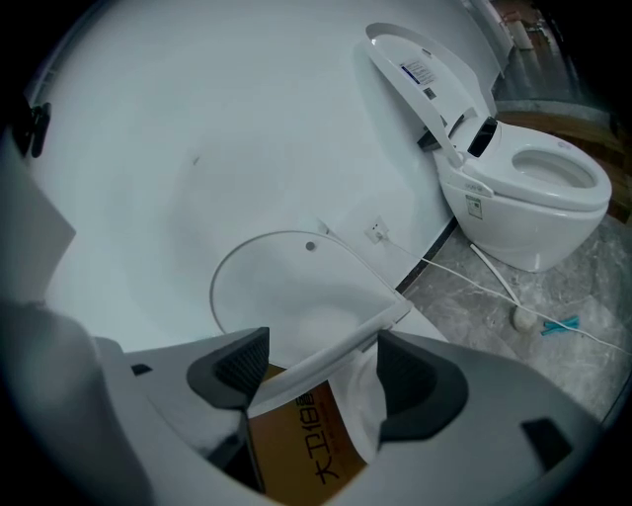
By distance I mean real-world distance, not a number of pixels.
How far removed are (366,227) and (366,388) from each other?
1.836ft

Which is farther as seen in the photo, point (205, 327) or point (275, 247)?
point (205, 327)

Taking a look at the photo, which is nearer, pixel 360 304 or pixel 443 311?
pixel 360 304

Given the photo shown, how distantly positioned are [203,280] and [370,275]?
53.3 centimetres

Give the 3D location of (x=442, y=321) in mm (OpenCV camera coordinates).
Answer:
(564, 296, 523)

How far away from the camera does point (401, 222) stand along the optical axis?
1.840ft

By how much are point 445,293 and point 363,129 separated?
30.41 inches

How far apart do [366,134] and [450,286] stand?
74.6 centimetres

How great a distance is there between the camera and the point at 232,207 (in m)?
0.39

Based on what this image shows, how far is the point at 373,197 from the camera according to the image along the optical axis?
48.7 centimetres

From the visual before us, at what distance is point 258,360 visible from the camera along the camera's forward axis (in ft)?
0.24

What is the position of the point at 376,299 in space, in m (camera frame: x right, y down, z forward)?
(0.136, 0.102, 0.324)

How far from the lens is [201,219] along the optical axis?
373 mm

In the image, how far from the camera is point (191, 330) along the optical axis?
51.4 centimetres

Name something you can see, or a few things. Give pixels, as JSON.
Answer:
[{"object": "cable", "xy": [486, 287]}, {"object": "grey marbled floor", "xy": [553, 367]}]

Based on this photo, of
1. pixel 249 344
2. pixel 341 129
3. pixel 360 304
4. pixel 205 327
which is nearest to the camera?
pixel 249 344

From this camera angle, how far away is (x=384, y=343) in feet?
0.24

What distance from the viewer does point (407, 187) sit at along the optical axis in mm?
503
